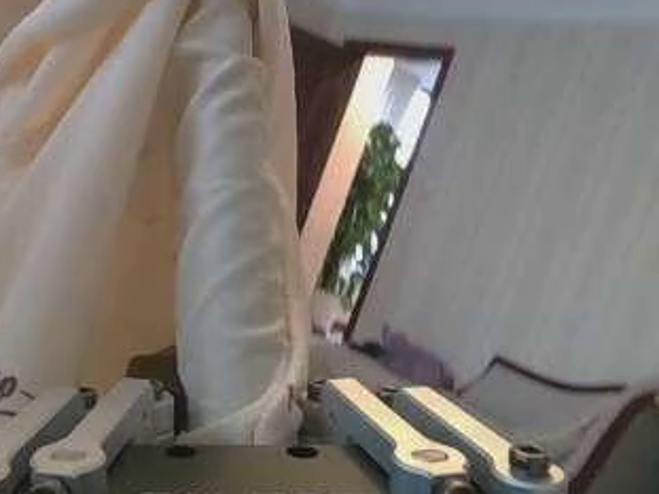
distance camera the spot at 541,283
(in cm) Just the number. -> 403.6
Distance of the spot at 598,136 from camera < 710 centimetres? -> yes
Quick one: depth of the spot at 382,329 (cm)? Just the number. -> 428.7
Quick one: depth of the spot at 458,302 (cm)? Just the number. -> 432.6
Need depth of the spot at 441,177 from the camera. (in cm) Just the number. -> 458.2
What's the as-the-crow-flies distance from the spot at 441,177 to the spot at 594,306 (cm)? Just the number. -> 111.3
